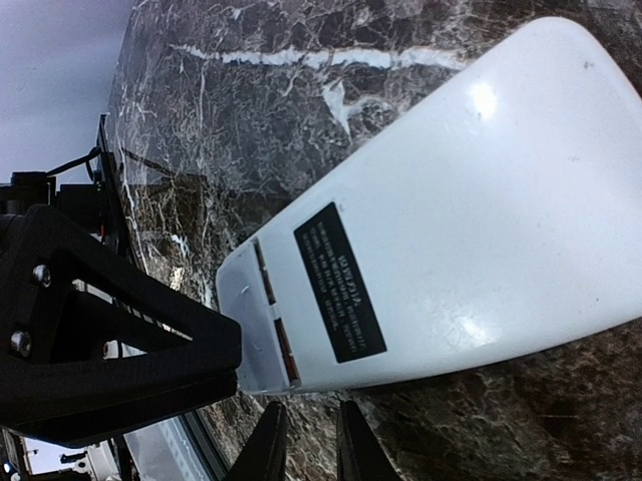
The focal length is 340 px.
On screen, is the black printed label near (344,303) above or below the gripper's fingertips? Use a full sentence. The black printed label near (344,303) appears above the gripper's fingertips in the image.
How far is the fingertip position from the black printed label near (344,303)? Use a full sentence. The gap between the jaw tips and the black printed label near (344,303) is about 4 cm.
